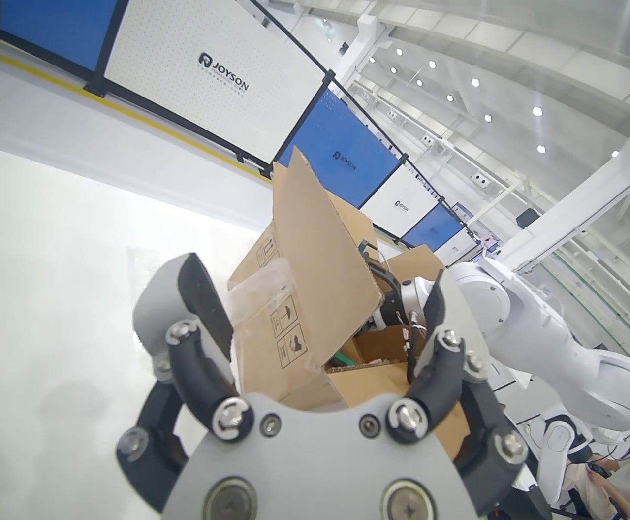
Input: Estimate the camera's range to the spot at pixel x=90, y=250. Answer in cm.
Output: 30.6 cm
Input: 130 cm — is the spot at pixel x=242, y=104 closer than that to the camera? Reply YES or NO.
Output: NO
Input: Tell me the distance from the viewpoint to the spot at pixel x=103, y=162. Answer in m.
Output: 1.212 m
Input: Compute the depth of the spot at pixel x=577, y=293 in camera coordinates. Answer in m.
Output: 5.915 m
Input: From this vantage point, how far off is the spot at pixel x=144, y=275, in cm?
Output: 33.5 cm
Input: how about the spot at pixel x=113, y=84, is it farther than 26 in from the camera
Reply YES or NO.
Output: YES
